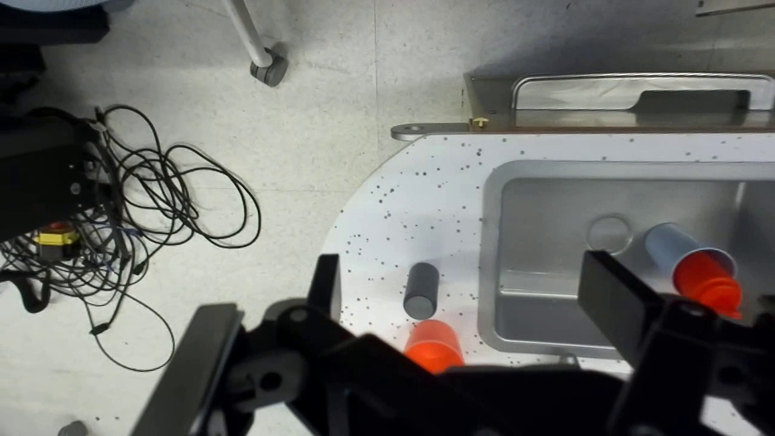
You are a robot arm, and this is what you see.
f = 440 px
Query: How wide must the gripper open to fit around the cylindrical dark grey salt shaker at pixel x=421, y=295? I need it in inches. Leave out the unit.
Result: 1.0
